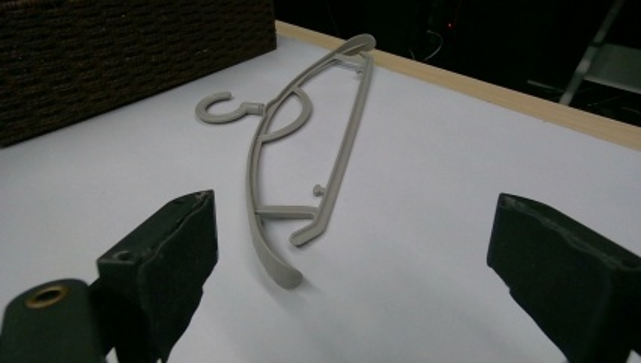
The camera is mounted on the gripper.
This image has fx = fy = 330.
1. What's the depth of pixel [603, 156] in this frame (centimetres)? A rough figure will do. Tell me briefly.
Measured from the camera, pixel [603, 156] is 31 cm away.
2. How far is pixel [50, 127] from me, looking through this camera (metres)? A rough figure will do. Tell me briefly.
The range from the camera to pixel [50, 127] is 0.36 m.
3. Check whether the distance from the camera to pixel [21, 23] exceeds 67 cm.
No.
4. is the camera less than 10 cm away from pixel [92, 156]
No.
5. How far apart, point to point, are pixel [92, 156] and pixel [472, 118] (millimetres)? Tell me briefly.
The direct distance between pixel [92, 156] and pixel [472, 118] works out to 405 mm.
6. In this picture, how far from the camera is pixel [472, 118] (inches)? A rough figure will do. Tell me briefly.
Pixel [472, 118] appears at a camera distance of 14 in.
